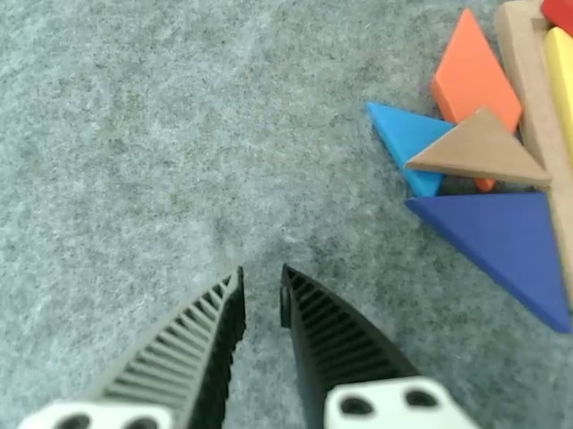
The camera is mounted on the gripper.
In this image, the depth of the surface at (528,209) is roughly 0.143 metres.
Along the camera's viewing axis, the tan triangle located at (479,147) is 0.144 metres out.
In the real scene, the surface at (82,310) and the surface at (378,248) are separated by 0.112 metres, point to point.
As the crow flies, the tan triangle located at (479,147) to the surface at (528,209) is 0.028 metres.
Looking at the surface at (104,45) and the surface at (525,360), what sits nearer the lens is the surface at (525,360).
Measured from the camera, the surface at (378,248) is 0.148 metres away.
